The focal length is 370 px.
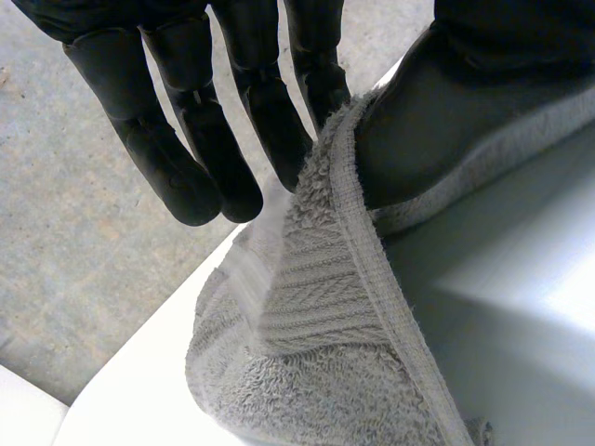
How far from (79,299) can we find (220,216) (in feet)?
0.873

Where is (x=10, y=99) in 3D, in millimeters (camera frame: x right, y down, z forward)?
(-427, -188, 538)

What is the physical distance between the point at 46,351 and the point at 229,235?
34.6cm

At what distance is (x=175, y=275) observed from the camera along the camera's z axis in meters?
0.641

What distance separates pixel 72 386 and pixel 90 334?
9.0 cm

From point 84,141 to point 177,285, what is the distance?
27.9cm

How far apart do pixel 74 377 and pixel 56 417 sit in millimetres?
71

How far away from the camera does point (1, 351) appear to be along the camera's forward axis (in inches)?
22.13

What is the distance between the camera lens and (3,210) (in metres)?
0.547

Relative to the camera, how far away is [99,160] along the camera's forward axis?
585 mm

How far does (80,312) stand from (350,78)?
0.648 metres

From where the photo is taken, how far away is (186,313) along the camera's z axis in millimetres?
479

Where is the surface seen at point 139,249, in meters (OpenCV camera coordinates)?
(-0.269, 0.040, 0.617)

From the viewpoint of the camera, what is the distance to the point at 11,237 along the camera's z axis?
21.78 inches

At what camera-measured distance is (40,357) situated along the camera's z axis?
1.903ft

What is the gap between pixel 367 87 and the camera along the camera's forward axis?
740mm

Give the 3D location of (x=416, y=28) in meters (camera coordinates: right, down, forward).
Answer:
(0.251, -0.420, 0.767)

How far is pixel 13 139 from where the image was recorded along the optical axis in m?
0.543

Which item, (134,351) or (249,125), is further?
(249,125)
